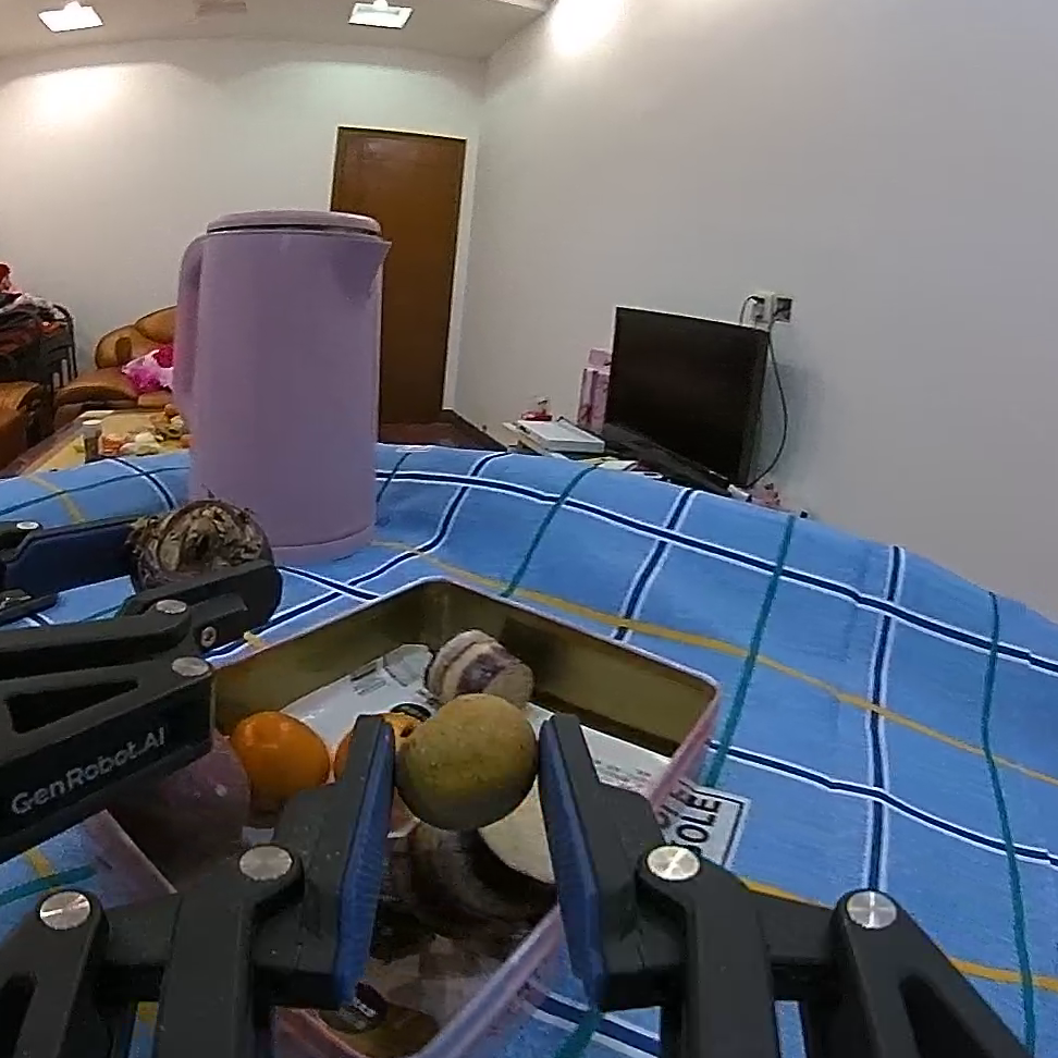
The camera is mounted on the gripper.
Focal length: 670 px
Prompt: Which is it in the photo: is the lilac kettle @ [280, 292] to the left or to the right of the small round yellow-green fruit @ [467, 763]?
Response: Left.

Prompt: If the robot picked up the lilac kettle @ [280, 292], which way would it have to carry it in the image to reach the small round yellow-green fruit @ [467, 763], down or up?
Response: Down.

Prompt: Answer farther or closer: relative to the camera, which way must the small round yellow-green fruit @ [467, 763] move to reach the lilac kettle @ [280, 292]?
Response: Farther.

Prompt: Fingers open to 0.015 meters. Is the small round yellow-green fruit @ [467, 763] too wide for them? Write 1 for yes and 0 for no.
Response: 1

